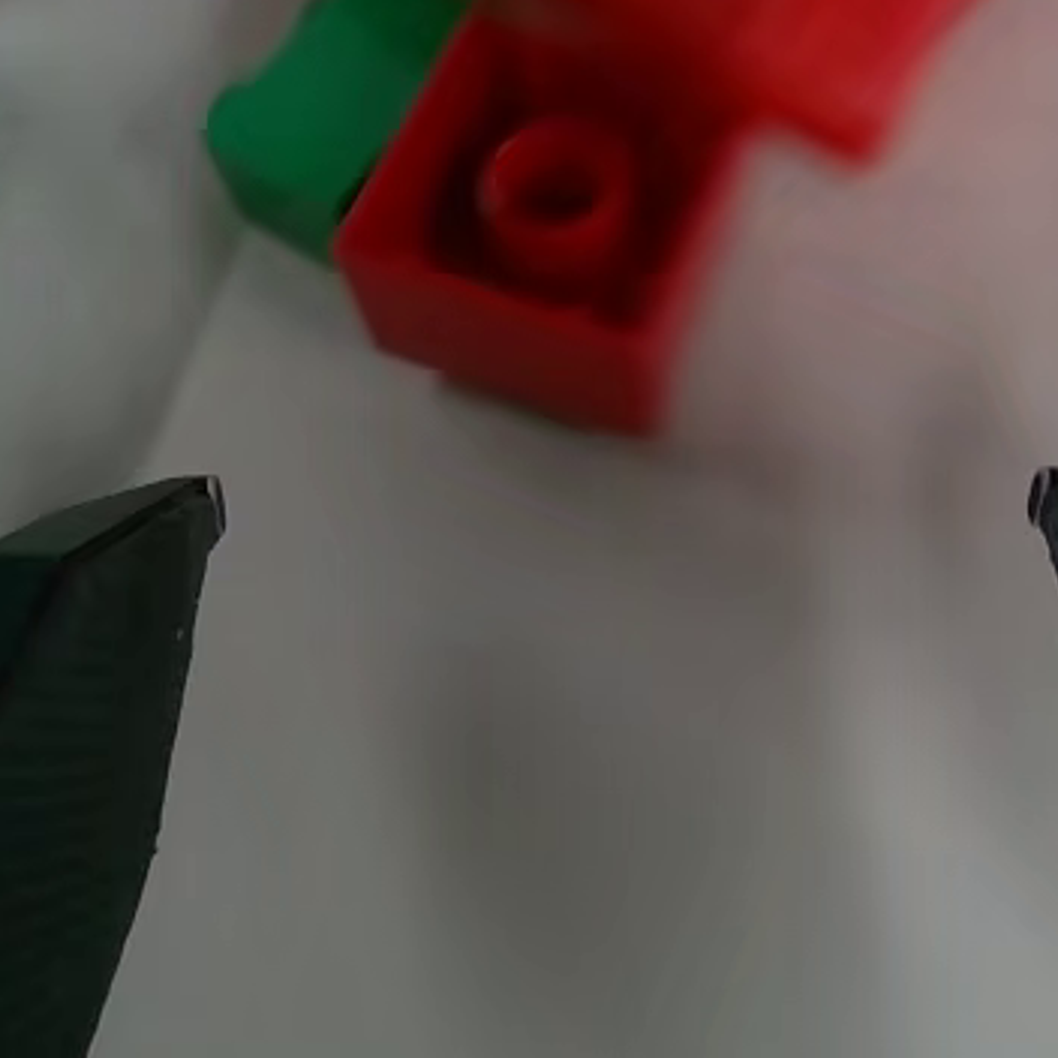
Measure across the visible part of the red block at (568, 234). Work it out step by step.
Physical span ≈ 3.2 cm
Edge pixels: (376, 169), (701, 279)
Span in the image = √((701 − 376)² + (279 − 169)²) = 343 px
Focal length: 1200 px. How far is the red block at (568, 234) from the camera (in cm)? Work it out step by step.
Depth = focal length × physical span ÷ span in the image = 1200 × 3.2 ÷ 343 = 11.2 cm
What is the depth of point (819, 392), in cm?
13.0
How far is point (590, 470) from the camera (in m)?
0.128
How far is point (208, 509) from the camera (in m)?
0.098
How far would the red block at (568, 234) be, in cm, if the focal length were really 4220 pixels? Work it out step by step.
Depth = focal length × physical span ÷ span in the image = 4220 × 3.2 ÷ 343 = 39.4 cm
